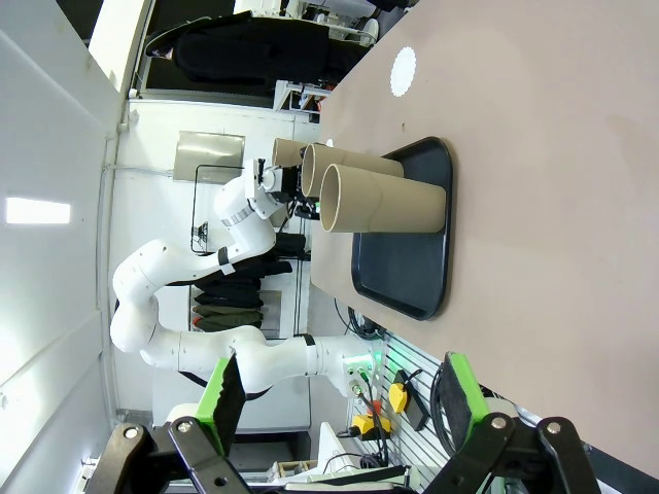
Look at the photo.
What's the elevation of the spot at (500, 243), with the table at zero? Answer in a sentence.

Relative to the table, the height of the spot at (500, 243) is 0 mm.

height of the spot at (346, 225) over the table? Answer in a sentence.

Measured up from the table, the spot at (346, 225) is at 144 mm.

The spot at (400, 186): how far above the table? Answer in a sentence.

The spot at (400, 186) is 76 mm above the table.

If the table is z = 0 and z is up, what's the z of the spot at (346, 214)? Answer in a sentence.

Measured up from the table, the spot at (346, 214) is at 148 mm.

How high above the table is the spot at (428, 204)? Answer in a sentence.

The spot at (428, 204) is 34 mm above the table.

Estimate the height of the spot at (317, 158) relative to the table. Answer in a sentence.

The spot at (317, 158) is 147 mm above the table.

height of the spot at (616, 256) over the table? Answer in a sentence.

Measured up from the table, the spot at (616, 256) is at 0 mm.

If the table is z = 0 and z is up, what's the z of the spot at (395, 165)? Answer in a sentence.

The spot at (395, 165) is 15 mm above the table.

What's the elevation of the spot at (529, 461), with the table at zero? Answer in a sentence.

The spot at (529, 461) is 211 mm above the table.

